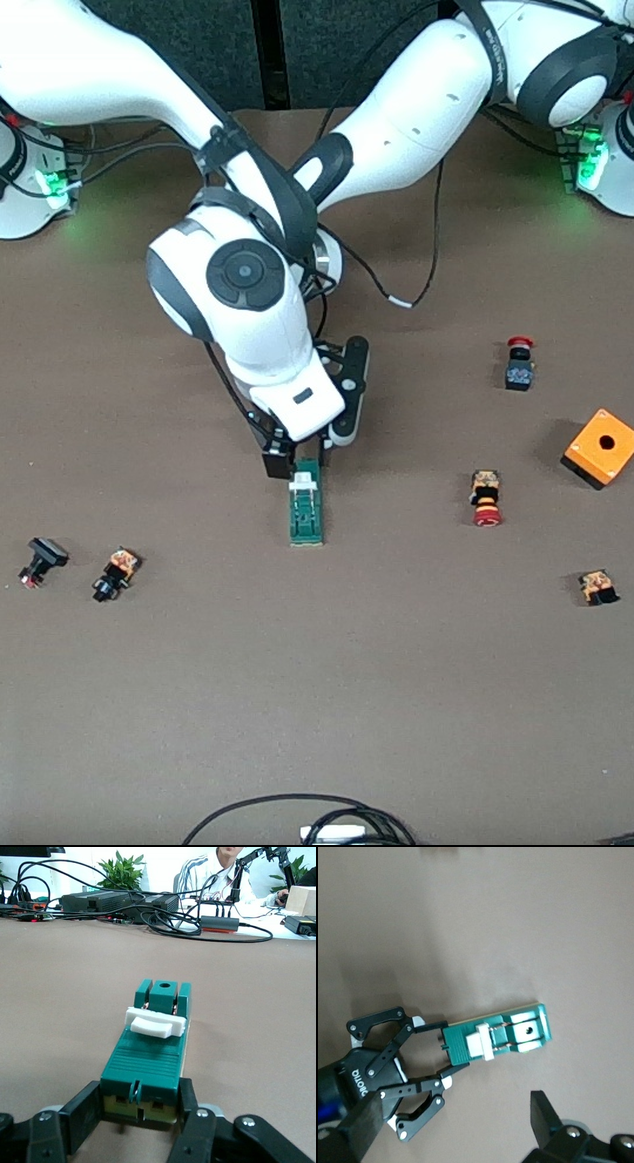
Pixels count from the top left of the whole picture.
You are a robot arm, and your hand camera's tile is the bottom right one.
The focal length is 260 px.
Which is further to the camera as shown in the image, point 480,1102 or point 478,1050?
point 480,1102

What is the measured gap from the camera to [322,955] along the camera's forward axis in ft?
0.989

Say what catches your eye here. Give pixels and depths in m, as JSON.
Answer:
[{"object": "load switch", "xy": [508, 1034], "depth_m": 0.280}]

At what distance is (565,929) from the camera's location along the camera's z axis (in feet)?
1.020

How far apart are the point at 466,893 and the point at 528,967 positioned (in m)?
0.116

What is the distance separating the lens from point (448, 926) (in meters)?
0.305

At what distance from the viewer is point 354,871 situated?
29.7cm

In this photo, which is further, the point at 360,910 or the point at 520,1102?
the point at 520,1102

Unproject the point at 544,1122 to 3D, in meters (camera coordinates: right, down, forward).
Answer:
(0.033, 0.057, 0.123)

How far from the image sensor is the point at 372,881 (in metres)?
0.299

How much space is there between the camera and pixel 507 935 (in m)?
0.309

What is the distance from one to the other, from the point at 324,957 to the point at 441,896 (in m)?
0.157

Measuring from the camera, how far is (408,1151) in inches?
12.62

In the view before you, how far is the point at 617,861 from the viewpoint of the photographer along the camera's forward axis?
1.012 ft

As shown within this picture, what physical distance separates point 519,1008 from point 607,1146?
205 millimetres

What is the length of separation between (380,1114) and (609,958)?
30.4cm

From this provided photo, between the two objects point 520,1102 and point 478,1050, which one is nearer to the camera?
point 478,1050

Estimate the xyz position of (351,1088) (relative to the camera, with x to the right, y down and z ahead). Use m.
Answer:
(-0.125, 0.084, 0.251)
